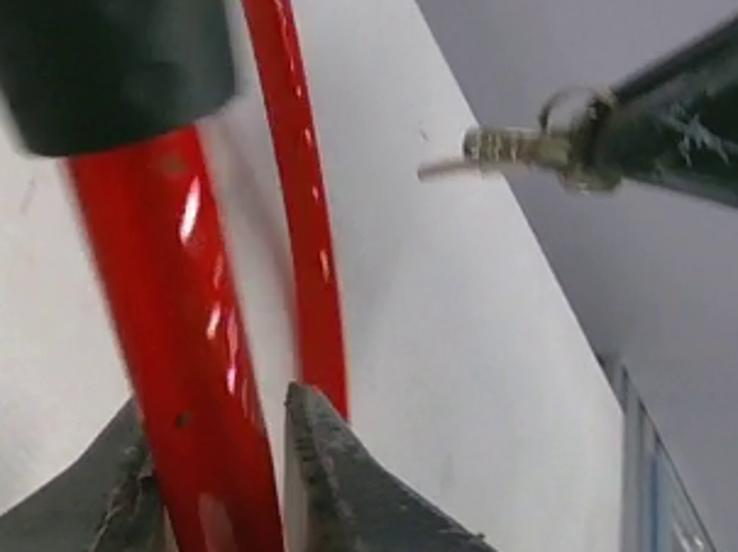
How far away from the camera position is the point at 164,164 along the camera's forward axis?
0.077 meters

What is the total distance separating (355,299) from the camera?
0.313m

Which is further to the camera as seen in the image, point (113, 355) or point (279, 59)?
point (279, 59)

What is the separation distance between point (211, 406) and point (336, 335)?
18.6 centimetres

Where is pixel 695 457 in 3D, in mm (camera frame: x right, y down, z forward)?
(212, 120, 659)

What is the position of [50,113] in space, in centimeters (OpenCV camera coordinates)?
(-2.5, -1.3, 7.4)

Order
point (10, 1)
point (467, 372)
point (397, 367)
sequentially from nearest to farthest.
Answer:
point (10, 1) → point (397, 367) → point (467, 372)

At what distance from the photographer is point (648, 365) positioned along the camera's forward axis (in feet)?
2.036

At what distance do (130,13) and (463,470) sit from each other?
30.1cm

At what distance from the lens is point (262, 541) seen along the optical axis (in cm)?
10.4

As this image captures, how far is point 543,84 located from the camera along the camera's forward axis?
1.695ft

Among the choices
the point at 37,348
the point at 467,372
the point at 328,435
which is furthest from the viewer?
the point at 467,372

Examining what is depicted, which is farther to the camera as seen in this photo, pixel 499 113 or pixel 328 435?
pixel 499 113

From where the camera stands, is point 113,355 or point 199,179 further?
point 113,355

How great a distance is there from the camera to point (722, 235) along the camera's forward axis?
555 mm

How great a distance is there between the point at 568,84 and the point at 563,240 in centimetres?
9.7

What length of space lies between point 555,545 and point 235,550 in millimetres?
336

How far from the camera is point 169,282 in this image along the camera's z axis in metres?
0.083

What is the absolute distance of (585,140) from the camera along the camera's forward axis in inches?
8.66

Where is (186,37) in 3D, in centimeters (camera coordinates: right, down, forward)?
(-1.4, -1.8, 7.2)

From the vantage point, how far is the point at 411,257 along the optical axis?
1.189 ft

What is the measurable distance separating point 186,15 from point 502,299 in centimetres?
37.5

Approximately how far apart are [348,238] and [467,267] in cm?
10.5
